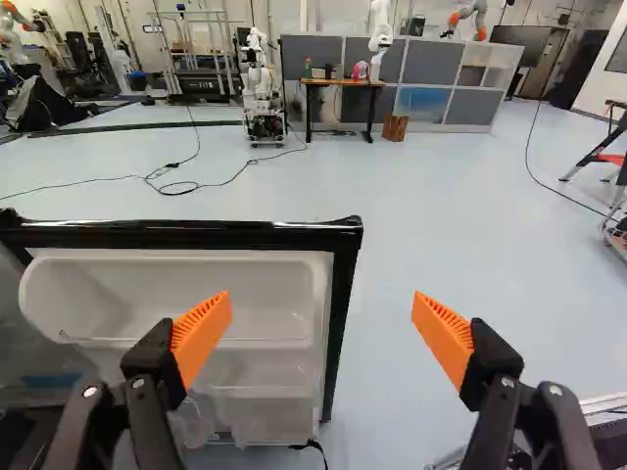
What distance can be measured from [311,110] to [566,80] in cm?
745.7

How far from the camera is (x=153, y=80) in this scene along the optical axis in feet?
18.96

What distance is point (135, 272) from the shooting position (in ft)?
1.03

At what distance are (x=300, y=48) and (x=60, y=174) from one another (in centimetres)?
320.9

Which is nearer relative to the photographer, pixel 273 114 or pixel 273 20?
pixel 273 114

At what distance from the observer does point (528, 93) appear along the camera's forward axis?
6597 millimetres

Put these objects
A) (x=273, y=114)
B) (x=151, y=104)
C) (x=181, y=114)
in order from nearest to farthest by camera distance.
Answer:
(x=273, y=114) → (x=181, y=114) → (x=151, y=104)

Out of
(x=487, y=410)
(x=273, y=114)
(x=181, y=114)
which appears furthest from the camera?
(x=181, y=114)

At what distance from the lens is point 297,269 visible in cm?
31.6

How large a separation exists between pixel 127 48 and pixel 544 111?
10573 mm

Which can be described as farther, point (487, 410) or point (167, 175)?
point (167, 175)

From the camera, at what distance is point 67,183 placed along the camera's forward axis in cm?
225.4

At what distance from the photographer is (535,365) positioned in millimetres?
970

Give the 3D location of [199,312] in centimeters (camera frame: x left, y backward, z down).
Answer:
(7.9, -14.8, 4.3)

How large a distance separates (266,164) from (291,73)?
1619 millimetres

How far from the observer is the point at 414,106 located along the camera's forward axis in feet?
11.76

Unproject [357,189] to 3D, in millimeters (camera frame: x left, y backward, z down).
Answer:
(-318, -2225, -529)

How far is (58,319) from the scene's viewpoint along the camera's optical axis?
318 mm

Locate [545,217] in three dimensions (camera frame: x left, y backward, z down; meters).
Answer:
(-1.828, -1.899, -0.226)

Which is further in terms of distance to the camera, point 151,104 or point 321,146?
point 151,104

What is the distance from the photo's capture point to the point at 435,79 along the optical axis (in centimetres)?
338.3

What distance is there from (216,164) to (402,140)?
263.7 cm

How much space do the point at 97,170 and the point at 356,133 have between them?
3.40 m
